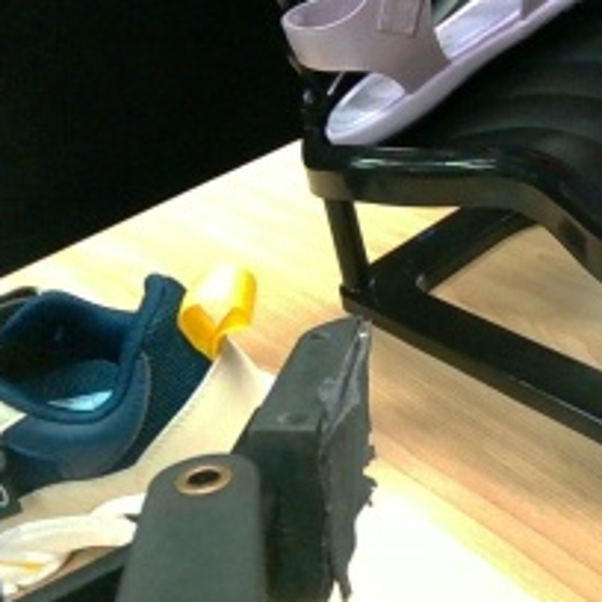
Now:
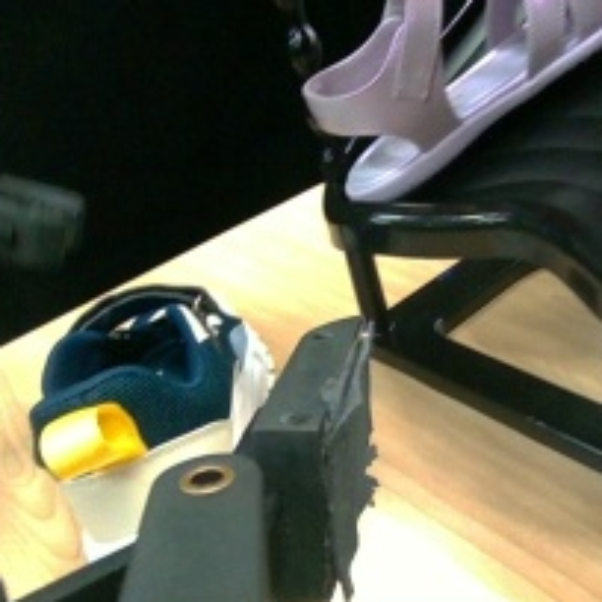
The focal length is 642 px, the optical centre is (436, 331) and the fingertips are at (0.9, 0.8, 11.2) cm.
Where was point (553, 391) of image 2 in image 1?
[537, 351]
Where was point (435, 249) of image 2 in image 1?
[418, 197]
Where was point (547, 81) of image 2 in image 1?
[542, 21]
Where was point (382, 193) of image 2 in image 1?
[364, 135]
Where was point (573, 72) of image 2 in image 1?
[569, 13]
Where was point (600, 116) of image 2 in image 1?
[595, 57]
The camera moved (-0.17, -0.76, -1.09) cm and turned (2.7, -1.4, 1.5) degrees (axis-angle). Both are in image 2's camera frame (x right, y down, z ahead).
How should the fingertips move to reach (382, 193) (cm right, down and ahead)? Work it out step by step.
Match in image 1: (364, 135)
Lens distortion: small
Corrected for the turn = (364, 135) rotated by (-2.7, 1.4, -1.5) degrees = (376, 170)
Parallax in y = 170 - 193 = -23 px
Pixels from centre = 170 - 331 = -161 px
Depth = (focal length * move down - pixels from centre * move ahead) / parallax = (642 * (-0.76) - (-161) * (-1.09)) / (-23) = (-487.92 - 175.49) / (-23) = -663.41 / (-23) = 28.8 cm
Right of the camera = (x - centre x) * depth / focal length = (382 - 436) * 28.8 / 642 = -2.4 cm
Down from the camera = (y - centre y) * depth / focal length = (193 - 331) * 28.8 / 642 = -6.2 cm
Offset = (right, down, depth) - fingertips = (-2.4, -6.2, 28.8) - (0.9, 0.8, 11.2) = (-3.3, -7.0, 17.6) cm
Between the fingers? no
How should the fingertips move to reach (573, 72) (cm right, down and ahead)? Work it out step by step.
Match in image 1: (569, 13)
Lens distortion: small
Corrected for the turn = (569, 13) rotated by (-2.7, 1.4, -1.5) degrees = (574, 45)
Parallax in y = 45 - 72 = -27 px
Pixels from centre = 45 - 331 = -286 px
Depth = (focal length * move down - pixels from centre * move ahead) / parallax = (642 * (-0.76) - (-286) * (-1.09)) / (-27) = (-487.92 - 311.74) / (-27) = -799.66 / (-27) = 29.6 cm
Right of the camera = (x - centre x) * depth / focal length = (573 - 436) * 29.6 / 642 = 6.3 cm
Down from the camera = (y - centre y) * depth / focal length = (72 - 331) * 29.6 / 642 = -11.9 cm
Offset = (right, down, depth) - fingertips = (6.3, -11.9, 29.6) - (0.9, 0.8, 11.2) = (5.4, -12.7, 18.4) cm
Between the fingers? no
